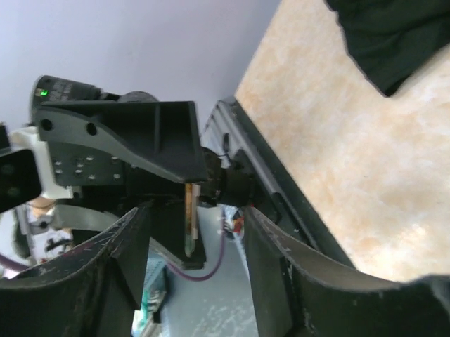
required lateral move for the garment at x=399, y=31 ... Right
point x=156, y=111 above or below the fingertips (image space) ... Above
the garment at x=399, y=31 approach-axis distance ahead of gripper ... 24 centimetres
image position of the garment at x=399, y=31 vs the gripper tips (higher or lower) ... Higher
